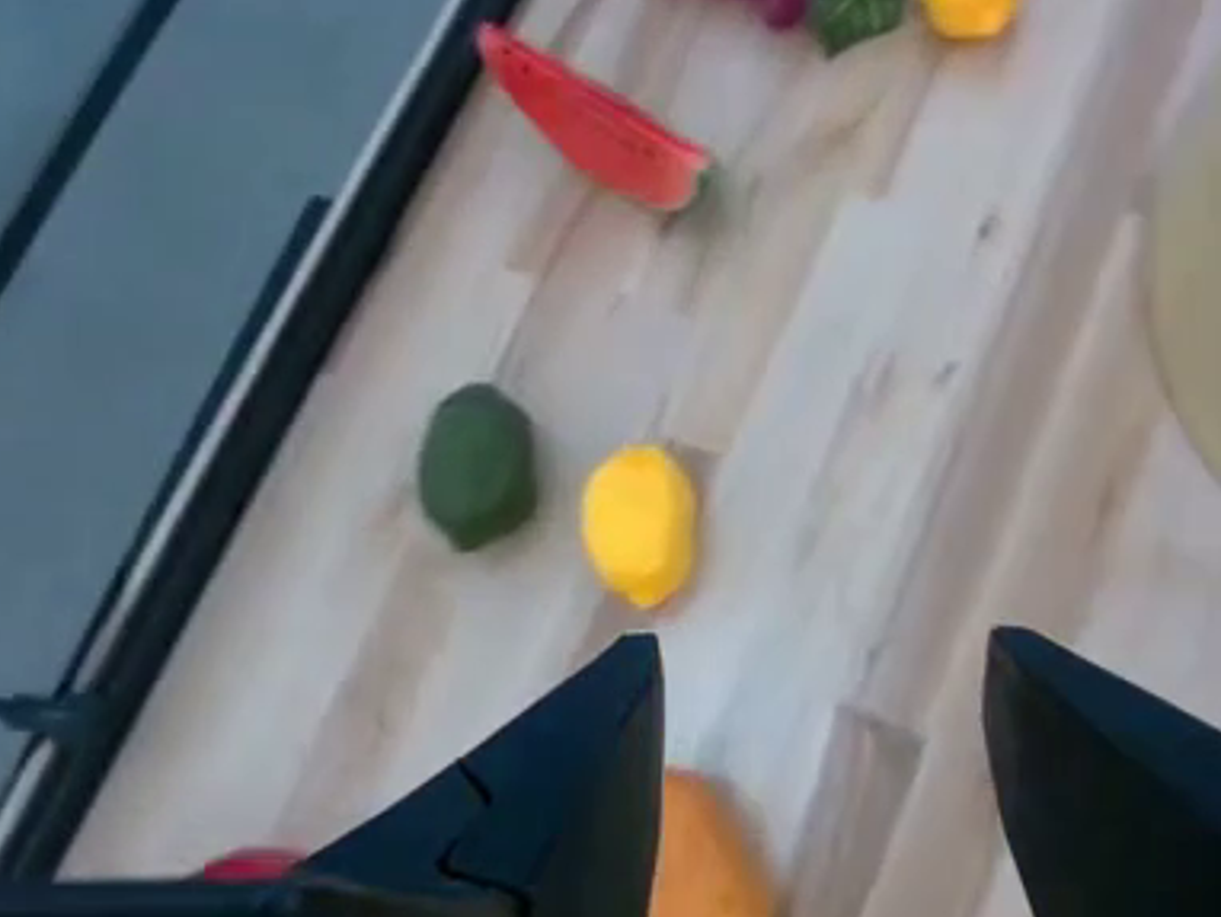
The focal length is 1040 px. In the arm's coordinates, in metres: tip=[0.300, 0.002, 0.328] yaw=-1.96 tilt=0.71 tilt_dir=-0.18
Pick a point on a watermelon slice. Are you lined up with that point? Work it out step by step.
Watermelon slice: at (605, 135)
Where the gripper would land if lowered vertically: (897, 816)
Gap right in the image ≈ -0.121 m
Gap up in the image ≈ 0.313 m
Image right, in the arm's axes = (cos(yaw), sin(yaw)) = (cos(-1.96), sin(-1.96)) = (-0.379, -0.925)
Image up, in the arm's axes = (-sin(yaw), cos(yaw)) = (0.925, -0.379)
Move = gap right · image right + gap up · image up = -0.121 · (-0.379, -0.925) + 0.313 · (0.925, -0.379) = (0.335, -0.007) m
New position = tip + move = (0.300, 0.002) + (0.335, -0.007) = (0.635, -0.005) m
Length of the move = √(0.335² + (-0.007)²) = 0.335 m
Lined up (within 0.02 m)? 0.335 ≥ 0.02, so no
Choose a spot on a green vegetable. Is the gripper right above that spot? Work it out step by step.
Green vegetable: at (477, 474)
Where the gripper would land if lowered vertically: (897, 816)
Gap right in the image ≈ -0.177 m
Gap up in the image ≈ 0.147 m
Image right, in the arm's axes = (cos(yaw), sin(yaw)) = (cos(-1.96), sin(-1.96)) = (-0.379, -0.925)
Image up, in the arm's axes = (-sin(yaw), cos(yaw)) = (0.925, -0.379)
Move = gap right · image right + gap up · image up = -0.177 · (-0.379, -0.925) + 0.147 · (0.925, -0.379) = (0.203, 0.108) m
New position = tip + move = (0.300, 0.002) + (0.203, 0.108) = (0.503, 0.110) m
Length of the move = √(0.203² + 0.108²) = 0.230 m
Lined up (within 0.02 m)? 0.230 ≥ 0.02, so no
